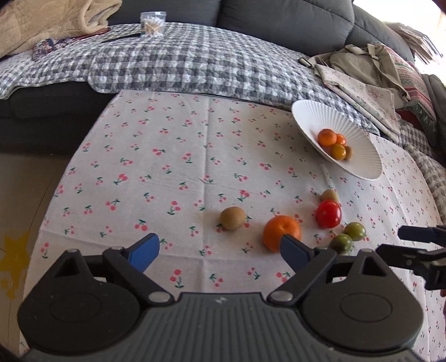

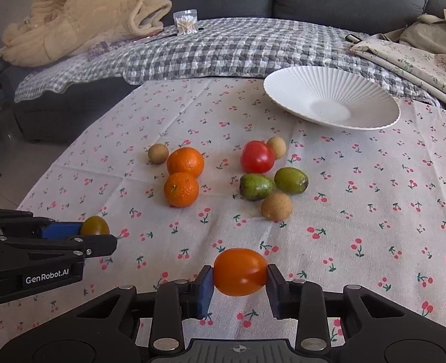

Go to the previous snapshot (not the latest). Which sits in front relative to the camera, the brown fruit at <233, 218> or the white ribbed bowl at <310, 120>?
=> brown fruit
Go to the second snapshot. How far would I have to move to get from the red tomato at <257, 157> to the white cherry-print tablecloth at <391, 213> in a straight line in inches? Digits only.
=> 6.3
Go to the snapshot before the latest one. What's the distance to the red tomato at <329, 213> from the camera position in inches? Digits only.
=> 9.3
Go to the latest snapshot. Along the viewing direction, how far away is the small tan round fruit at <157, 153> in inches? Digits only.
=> 12.7
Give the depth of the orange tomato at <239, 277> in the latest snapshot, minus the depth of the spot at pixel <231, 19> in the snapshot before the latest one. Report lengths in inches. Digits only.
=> -20.6
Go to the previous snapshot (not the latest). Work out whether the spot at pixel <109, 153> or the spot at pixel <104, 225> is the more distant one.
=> spot at pixel <109, 153>
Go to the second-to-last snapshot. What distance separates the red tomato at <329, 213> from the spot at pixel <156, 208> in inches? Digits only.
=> 8.3
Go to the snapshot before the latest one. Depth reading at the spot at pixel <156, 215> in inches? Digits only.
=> 8.6
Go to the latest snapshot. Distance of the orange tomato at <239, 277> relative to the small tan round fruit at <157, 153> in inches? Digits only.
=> 9.2
